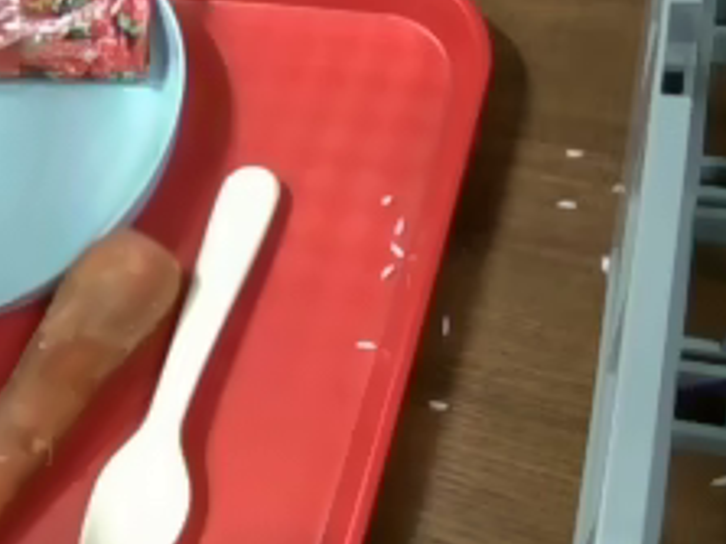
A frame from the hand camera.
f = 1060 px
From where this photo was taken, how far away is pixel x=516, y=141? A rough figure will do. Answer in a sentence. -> Pixel x=516, y=141 appears at a camera distance of 38 cm.
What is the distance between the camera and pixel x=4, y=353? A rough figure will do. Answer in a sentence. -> The image puts pixel x=4, y=353 at a depth of 38 cm.
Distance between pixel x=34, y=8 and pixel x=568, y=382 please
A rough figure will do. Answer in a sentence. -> Pixel x=34, y=8 and pixel x=568, y=382 are 26 cm apart.
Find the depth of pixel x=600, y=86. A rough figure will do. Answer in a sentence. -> Looking through the camera, pixel x=600, y=86 is about 39 cm away.
